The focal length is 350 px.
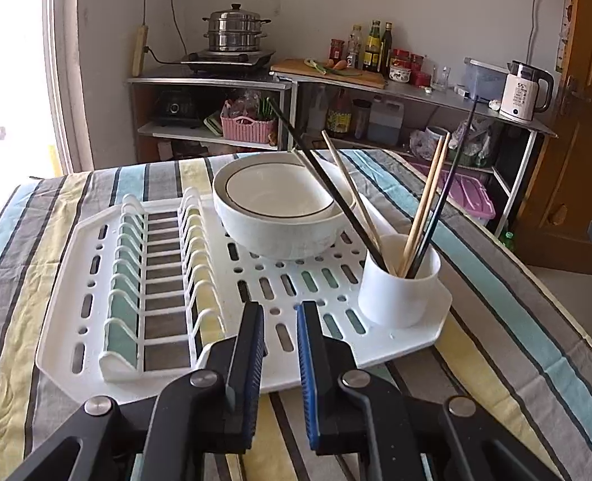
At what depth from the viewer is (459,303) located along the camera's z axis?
1.153ft

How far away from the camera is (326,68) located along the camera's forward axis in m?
1.223

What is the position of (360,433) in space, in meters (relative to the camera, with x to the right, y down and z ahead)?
(0.015, 0.044, 0.069)

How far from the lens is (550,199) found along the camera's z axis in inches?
52.24

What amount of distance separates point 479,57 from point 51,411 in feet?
6.211

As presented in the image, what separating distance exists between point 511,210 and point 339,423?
168.8cm

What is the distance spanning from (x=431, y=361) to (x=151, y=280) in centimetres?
28.3

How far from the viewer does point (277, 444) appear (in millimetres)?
220

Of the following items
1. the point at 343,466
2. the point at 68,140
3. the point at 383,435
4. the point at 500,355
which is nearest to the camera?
the point at 383,435

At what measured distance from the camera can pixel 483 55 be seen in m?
1.336

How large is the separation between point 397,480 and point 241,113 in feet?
4.697

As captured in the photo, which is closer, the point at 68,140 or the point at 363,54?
the point at 68,140

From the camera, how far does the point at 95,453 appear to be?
5.2 centimetres

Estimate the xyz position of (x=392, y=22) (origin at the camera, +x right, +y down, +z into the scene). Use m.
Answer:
(0.469, -1.026, 1.358)

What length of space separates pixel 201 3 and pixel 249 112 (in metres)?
0.759

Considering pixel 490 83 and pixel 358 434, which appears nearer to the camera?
pixel 358 434

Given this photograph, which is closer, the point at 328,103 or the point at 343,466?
the point at 343,466

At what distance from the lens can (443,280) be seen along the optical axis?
1.245ft

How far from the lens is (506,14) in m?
1.184

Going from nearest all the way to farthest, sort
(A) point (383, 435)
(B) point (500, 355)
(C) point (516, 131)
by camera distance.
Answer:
(A) point (383, 435), (B) point (500, 355), (C) point (516, 131)

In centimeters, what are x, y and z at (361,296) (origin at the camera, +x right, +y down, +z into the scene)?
(6.2, 5.3, 31.7)

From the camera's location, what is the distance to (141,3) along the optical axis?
1136 millimetres

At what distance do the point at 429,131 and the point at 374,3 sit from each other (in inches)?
26.72
